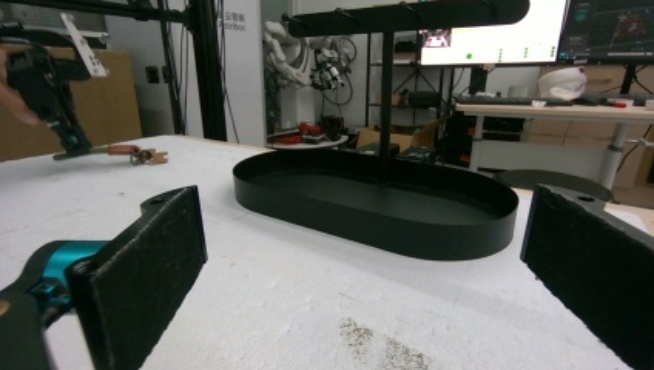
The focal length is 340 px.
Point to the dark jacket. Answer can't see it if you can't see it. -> can't see it
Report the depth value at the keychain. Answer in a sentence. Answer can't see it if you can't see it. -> Seen from the camera, the keychain lies at a depth of 495 mm.
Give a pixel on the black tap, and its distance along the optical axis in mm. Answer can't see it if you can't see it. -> can't see it
